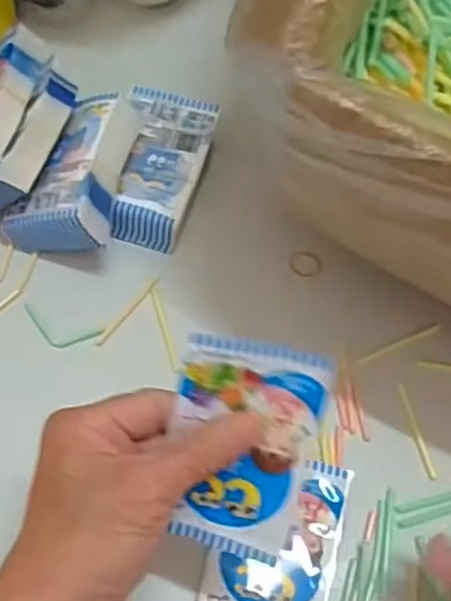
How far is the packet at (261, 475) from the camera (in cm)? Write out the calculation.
Opposite edges: (265, 344), (214, 547)
True span ≈ 9.6 cm
Span in pixels = √((265 − 214)² + (547 − 344)²) = 209 px
Focal length ≈ 730 px
Depth = focal length × true span ÷ span in pixels = 730 × 9.6 ÷ 209 = 33.5 cm
